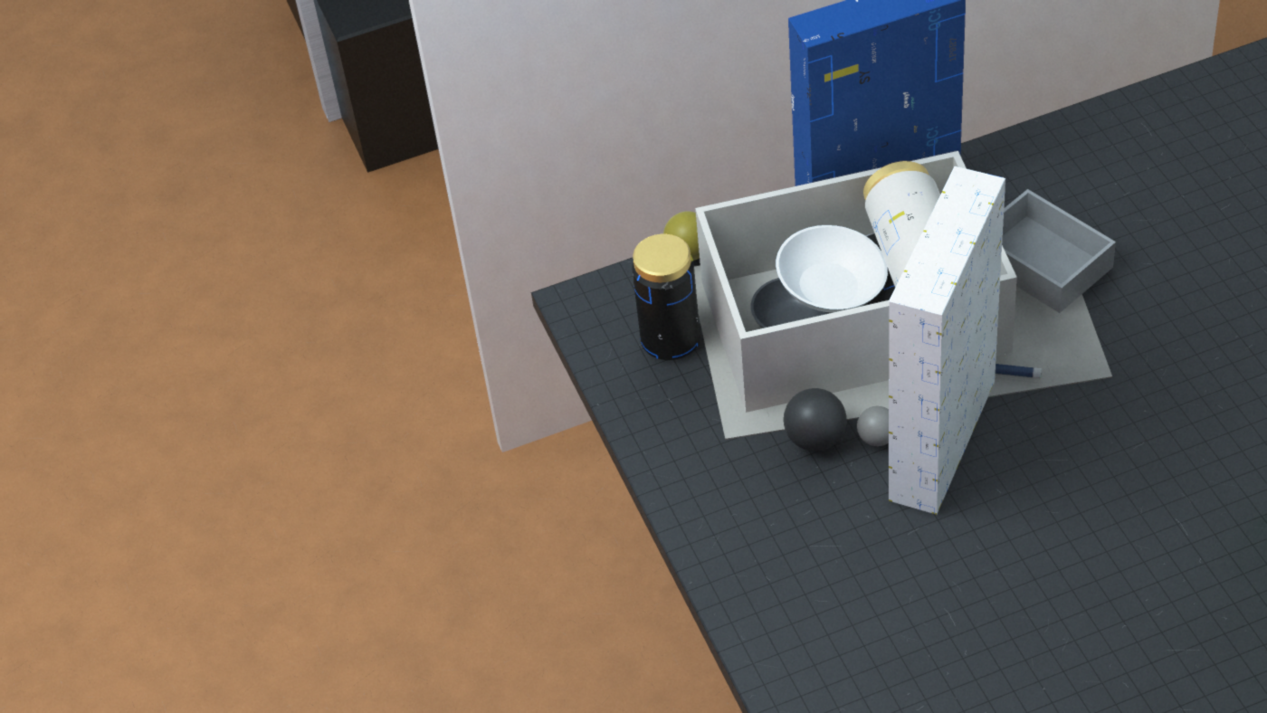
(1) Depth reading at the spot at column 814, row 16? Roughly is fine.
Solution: 2.5 m.
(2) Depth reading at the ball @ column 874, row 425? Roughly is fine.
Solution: 2.4 m.
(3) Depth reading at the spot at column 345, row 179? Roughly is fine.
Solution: 3.7 m.
